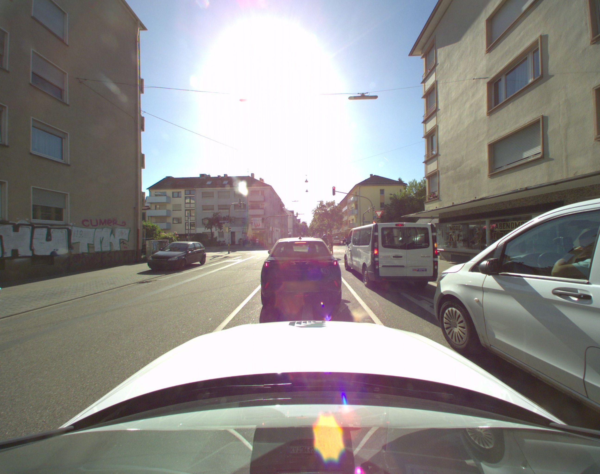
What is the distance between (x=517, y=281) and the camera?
2171 mm

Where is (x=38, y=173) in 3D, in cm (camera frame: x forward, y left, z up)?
(917, 1086, 253)

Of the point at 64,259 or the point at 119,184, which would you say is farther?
the point at 119,184

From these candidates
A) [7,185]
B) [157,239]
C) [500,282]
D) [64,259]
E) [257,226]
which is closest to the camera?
[500,282]

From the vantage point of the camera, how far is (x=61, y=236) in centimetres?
1001

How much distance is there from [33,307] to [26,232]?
5.72m

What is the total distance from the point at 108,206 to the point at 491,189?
19.3m

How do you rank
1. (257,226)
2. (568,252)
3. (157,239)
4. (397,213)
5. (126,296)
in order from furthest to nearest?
(257,226), (397,213), (157,239), (126,296), (568,252)

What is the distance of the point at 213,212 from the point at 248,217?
7.42m

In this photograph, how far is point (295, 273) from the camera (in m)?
4.55

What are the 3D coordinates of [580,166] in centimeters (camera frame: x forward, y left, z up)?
(673, -828, 204)

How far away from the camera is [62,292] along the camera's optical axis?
22.4 ft

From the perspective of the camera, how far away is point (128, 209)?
13.8 meters

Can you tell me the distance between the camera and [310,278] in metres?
4.63

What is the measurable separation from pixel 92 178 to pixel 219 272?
8452 mm

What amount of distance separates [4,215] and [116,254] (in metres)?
5.04

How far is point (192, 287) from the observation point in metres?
7.22

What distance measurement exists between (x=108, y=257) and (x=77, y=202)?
3227 mm

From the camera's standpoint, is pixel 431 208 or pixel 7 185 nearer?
pixel 7 185

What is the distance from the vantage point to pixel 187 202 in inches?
1923

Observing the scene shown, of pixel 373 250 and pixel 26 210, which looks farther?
pixel 26 210

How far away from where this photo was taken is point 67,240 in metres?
10.3

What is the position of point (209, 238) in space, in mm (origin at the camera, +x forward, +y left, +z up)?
(47570, 20075, -525)
